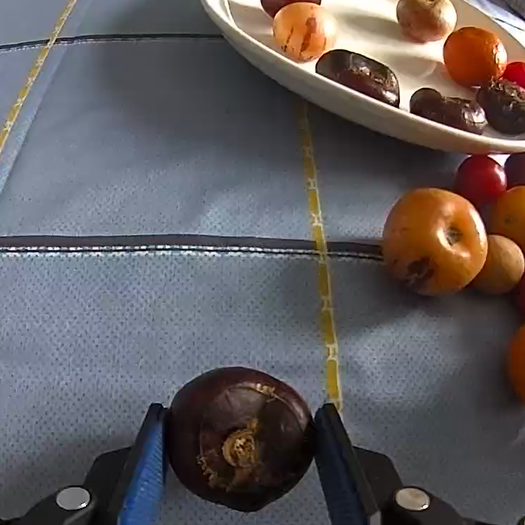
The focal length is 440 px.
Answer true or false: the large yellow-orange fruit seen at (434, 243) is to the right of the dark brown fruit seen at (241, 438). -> True.
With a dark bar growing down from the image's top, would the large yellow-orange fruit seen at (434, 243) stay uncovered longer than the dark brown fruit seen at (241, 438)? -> No.
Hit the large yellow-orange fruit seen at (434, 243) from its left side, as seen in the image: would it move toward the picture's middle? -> No.
